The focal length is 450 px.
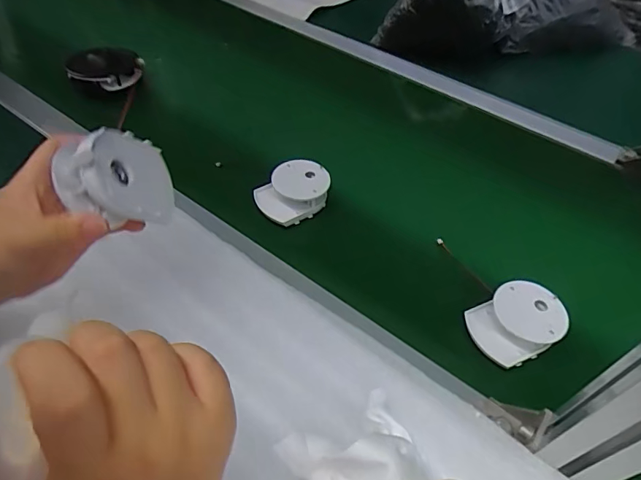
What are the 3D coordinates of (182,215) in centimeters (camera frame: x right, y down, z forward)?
(-14.8, -2.6, 48.5)

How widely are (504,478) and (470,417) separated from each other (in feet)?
0.144

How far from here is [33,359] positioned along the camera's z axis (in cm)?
16.6

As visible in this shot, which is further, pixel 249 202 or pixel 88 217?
pixel 249 202

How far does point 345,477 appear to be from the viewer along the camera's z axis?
29.7cm

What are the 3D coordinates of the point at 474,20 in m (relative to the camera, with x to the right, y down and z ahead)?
(0.235, -0.335, 0.690)

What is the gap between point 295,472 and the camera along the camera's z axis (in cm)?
31.8

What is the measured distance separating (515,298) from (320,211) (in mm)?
222

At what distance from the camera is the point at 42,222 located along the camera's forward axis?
30.2cm

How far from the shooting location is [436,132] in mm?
918

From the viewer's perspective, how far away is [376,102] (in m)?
0.862

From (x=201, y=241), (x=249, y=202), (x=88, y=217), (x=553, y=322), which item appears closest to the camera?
(x=88, y=217)

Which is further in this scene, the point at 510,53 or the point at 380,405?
the point at 510,53

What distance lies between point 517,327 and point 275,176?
0.292 meters

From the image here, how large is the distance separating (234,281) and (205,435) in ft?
0.747

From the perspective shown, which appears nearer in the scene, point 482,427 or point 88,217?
point 88,217

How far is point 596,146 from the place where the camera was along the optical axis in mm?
619

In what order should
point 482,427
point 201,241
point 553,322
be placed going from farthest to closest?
point 201,241
point 553,322
point 482,427

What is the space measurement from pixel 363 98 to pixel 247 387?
2.148 feet

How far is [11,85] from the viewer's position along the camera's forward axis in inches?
25.49

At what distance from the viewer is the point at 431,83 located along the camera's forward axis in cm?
69.8

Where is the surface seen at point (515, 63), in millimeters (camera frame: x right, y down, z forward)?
(342, -310, 794)

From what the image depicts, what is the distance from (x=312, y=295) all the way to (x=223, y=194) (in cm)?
20.7
